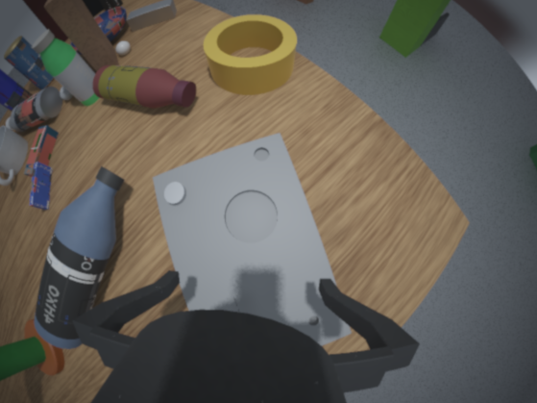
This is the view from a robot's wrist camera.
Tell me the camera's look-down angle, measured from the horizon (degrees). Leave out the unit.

78

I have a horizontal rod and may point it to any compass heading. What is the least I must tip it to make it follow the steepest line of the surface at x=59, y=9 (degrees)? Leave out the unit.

90

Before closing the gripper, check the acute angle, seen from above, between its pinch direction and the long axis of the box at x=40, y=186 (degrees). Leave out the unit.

79

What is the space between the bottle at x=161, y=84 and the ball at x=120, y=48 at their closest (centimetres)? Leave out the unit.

5.7

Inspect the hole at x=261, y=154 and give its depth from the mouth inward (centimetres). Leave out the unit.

0.5

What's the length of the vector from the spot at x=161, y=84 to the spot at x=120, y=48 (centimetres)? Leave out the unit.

17.5

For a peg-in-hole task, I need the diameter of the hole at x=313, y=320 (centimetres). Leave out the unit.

1.0

